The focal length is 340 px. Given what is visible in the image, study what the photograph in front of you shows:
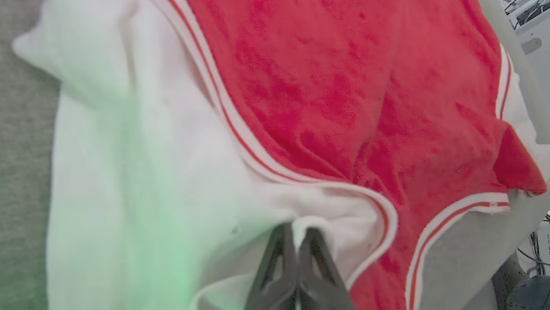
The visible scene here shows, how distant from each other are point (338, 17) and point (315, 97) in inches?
2.23

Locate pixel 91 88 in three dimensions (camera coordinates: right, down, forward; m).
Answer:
(-0.054, -0.019, 0.107)

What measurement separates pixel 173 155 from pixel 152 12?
0.165 feet

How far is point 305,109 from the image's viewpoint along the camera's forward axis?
0.154 m

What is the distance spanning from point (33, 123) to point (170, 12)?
0.059 metres

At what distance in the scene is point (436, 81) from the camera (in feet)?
0.765

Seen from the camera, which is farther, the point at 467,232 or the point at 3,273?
the point at 467,232

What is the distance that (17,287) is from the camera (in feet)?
0.298

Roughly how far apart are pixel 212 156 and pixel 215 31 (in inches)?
2.08

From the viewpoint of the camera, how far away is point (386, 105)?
0.196 m

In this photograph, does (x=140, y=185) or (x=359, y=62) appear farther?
(x=359, y=62)

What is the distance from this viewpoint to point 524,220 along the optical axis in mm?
300

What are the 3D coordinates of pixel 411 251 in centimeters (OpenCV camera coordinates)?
(7.4, 5.3, 18.1)

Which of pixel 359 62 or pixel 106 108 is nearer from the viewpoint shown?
pixel 106 108

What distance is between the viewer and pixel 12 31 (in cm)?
10.4

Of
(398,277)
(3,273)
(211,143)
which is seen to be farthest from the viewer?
(398,277)

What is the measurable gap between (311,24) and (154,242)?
0.408ft

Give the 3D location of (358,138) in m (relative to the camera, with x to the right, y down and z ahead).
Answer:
(0.039, -0.008, 0.161)

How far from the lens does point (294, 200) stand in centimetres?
13.3

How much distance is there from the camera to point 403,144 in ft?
0.637

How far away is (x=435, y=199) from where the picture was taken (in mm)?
209

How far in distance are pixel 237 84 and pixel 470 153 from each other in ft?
0.571

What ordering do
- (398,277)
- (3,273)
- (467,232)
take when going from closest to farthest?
(3,273) → (398,277) → (467,232)
